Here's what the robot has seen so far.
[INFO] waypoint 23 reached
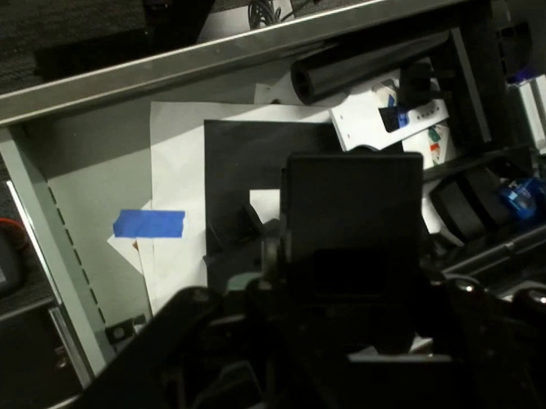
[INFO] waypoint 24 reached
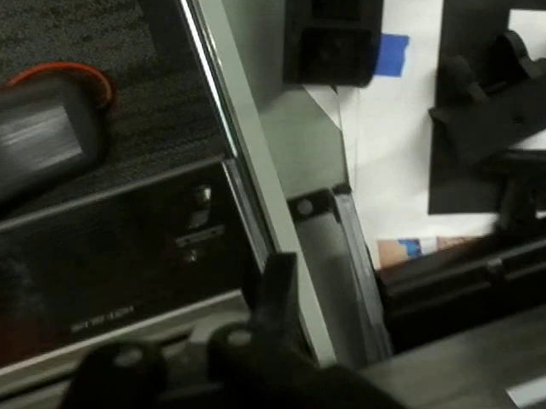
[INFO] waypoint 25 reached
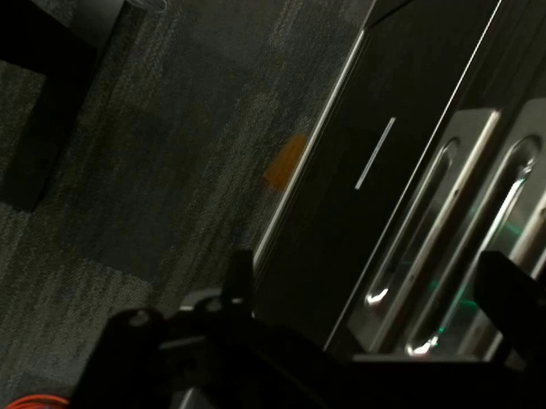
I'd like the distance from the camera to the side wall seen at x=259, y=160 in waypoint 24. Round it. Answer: about 12 inches
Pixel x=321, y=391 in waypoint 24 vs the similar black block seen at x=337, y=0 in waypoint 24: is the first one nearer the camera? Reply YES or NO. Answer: YES
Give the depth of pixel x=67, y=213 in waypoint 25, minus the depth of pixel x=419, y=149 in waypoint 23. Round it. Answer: 18 inches
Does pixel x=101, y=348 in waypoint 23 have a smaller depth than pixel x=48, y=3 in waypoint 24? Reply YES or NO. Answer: YES
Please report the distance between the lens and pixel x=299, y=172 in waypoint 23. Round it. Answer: about 5 inches
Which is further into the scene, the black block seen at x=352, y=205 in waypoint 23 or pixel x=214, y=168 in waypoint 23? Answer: pixel x=214, y=168 in waypoint 23
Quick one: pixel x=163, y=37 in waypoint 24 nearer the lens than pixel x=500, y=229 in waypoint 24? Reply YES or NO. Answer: NO
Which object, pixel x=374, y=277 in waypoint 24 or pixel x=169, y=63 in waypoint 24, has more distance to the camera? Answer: pixel x=169, y=63 in waypoint 24
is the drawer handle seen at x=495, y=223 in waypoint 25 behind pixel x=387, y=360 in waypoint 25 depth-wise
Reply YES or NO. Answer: YES
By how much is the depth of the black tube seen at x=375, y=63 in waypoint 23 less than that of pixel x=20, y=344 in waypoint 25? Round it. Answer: 22 inches
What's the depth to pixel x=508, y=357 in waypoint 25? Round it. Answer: about 8 inches
